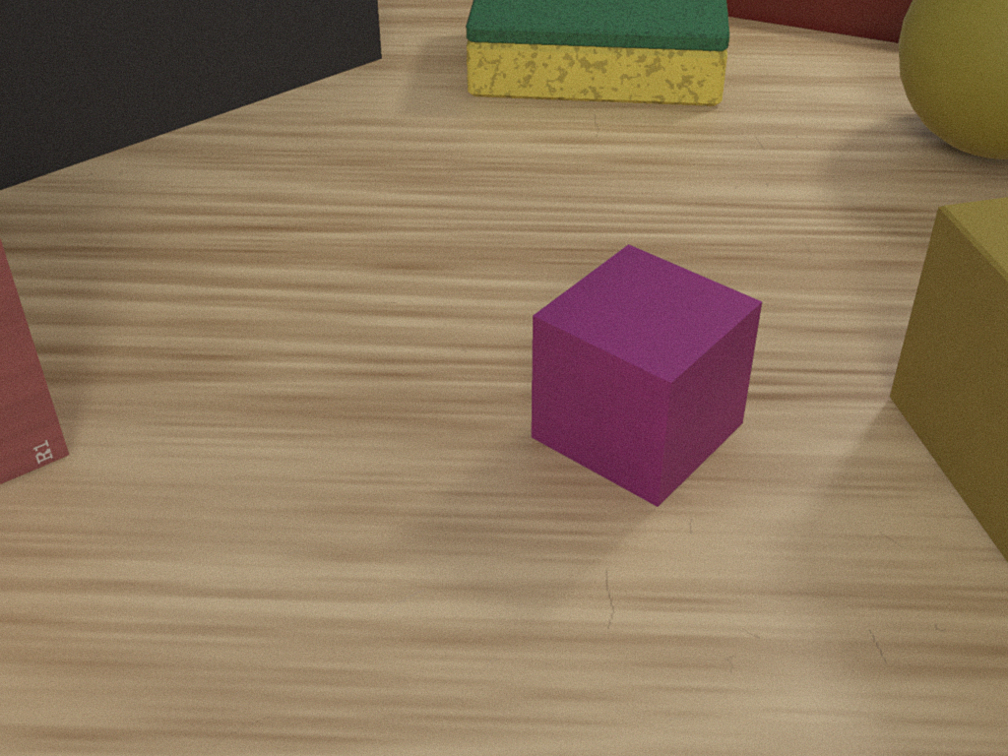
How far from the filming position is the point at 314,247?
34.8 centimetres

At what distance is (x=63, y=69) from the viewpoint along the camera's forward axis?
1.202ft

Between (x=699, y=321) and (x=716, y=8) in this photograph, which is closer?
(x=699, y=321)

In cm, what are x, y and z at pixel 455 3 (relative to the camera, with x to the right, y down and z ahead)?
(-1.9, -14.7, 47.9)

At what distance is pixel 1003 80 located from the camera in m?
0.344

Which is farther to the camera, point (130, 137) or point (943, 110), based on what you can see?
point (130, 137)

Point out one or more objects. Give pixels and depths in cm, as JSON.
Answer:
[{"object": "cube", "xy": [642, 371], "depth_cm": 25.0}]

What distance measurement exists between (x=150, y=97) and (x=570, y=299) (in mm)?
190

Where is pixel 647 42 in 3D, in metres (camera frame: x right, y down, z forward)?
(0.047, -0.109, 0.398)

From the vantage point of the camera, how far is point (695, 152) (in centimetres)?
38.8

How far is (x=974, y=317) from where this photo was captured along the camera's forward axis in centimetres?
25.4

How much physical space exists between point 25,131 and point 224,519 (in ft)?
0.552

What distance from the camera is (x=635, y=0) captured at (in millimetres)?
416

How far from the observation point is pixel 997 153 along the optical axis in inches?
14.44

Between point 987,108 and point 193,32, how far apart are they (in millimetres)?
242

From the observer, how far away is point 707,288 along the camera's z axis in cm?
27.0

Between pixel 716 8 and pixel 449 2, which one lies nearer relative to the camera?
pixel 716 8
